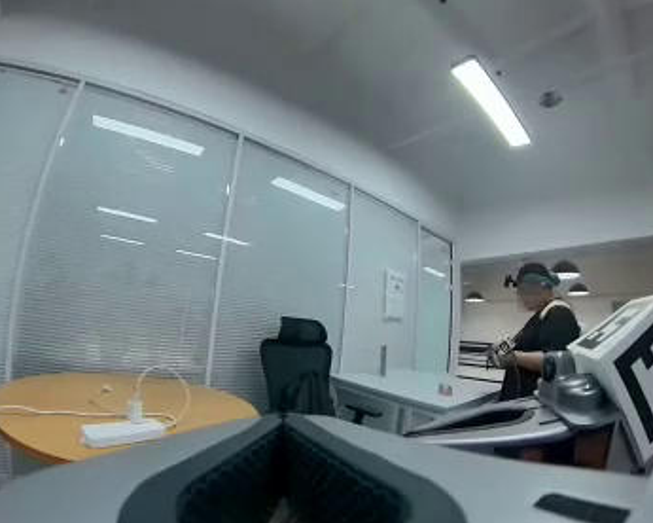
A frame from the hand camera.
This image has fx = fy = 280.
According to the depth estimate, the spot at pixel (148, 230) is 1.40 m from the camera.
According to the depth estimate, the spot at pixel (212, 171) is 1.70 m from the camera.
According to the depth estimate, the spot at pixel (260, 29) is 2.09 m from the camera.
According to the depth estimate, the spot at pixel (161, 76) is 1.53 m from the camera.
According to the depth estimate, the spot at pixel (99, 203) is 1.23 m from the camera.
